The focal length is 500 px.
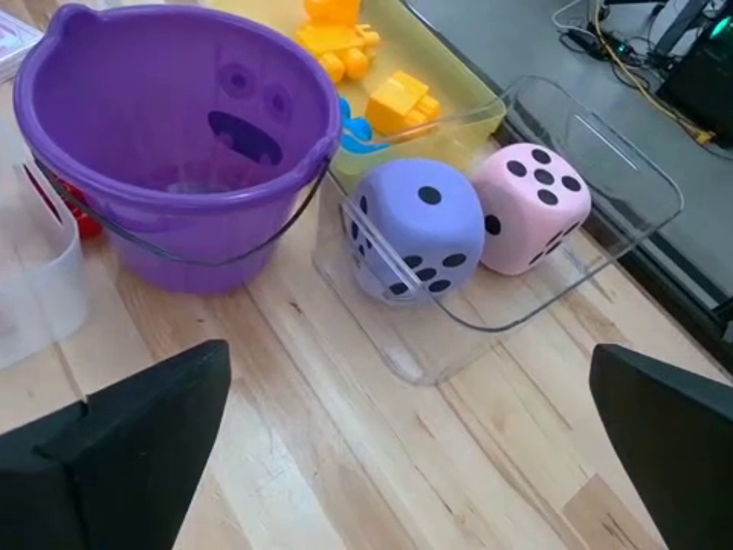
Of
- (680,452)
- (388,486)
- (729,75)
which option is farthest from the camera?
(729,75)

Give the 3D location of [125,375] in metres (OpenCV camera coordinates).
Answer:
(-0.150, 0.062, 0.308)

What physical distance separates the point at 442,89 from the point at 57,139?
368mm

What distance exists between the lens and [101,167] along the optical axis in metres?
0.313

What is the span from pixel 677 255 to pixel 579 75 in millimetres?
1134

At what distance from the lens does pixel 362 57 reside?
0.518 m

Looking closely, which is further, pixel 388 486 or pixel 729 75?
pixel 729 75

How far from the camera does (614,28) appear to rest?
2.857m

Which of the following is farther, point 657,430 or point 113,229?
point 113,229

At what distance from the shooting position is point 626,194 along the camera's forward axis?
41.4 centimetres

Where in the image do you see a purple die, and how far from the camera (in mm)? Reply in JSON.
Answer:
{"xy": [410, 229], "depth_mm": 322}

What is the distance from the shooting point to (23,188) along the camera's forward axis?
345mm

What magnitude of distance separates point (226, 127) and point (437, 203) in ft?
0.544

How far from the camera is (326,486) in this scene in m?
0.300

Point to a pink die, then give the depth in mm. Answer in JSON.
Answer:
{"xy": [535, 207], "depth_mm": 368}

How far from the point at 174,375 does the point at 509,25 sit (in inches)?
117.92

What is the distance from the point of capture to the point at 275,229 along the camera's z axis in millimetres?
280

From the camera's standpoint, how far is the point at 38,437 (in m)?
0.063

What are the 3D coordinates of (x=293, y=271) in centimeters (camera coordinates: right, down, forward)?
(-5.6, -0.3, 38.3)
